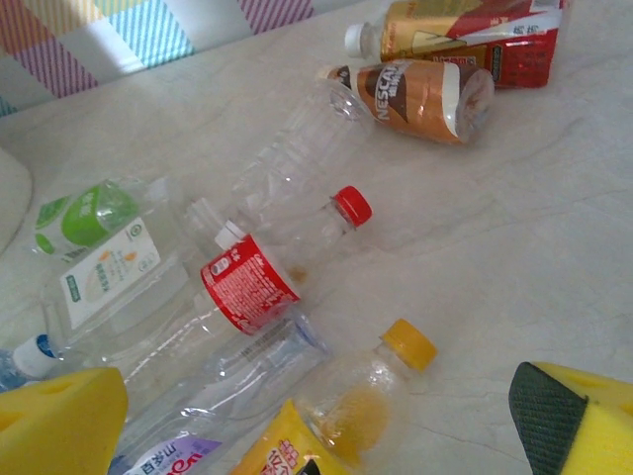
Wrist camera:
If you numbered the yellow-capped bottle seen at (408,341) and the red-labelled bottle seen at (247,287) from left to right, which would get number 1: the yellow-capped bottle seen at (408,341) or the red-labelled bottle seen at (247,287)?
The red-labelled bottle.
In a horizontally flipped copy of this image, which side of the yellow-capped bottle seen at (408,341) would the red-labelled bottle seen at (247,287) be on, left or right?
Right.
